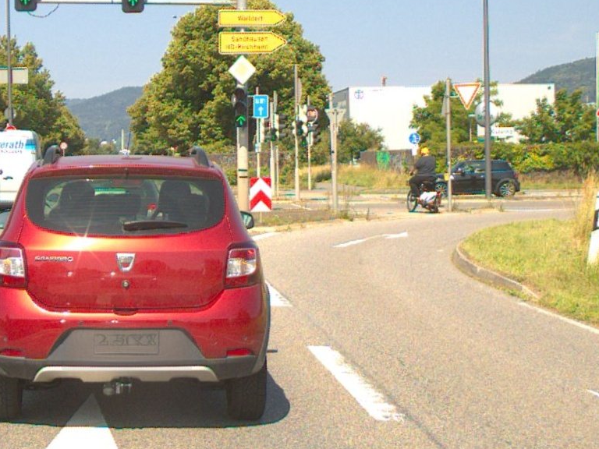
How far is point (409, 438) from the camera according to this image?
720 cm

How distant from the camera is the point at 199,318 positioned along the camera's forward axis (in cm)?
706

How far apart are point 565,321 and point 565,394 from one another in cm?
405

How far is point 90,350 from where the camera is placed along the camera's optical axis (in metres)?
7.14

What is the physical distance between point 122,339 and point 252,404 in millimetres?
813

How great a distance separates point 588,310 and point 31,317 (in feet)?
25.2

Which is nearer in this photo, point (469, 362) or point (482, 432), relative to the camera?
point (482, 432)

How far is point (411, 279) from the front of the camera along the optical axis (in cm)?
1704

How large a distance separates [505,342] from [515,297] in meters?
3.83

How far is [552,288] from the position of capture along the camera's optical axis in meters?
14.8

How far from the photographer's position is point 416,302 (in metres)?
14.0

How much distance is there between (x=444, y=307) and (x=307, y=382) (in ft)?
16.3

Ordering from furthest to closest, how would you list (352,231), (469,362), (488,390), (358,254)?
(352,231), (358,254), (469,362), (488,390)

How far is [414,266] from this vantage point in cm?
1906

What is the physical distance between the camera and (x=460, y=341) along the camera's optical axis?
36.8 feet

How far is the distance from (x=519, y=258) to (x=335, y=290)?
3650 mm

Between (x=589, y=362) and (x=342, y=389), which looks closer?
(x=342, y=389)

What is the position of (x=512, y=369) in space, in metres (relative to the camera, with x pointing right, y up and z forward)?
(1.57, -1.03, 9.71)

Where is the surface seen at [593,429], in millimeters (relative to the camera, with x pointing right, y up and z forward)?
(1682, -1129, 7585)

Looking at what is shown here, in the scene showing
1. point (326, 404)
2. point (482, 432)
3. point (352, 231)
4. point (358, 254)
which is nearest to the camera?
point (482, 432)

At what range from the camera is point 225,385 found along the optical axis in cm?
743

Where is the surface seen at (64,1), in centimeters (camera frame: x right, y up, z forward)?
(-692, 629, 3651)

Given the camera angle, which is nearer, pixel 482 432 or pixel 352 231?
pixel 482 432
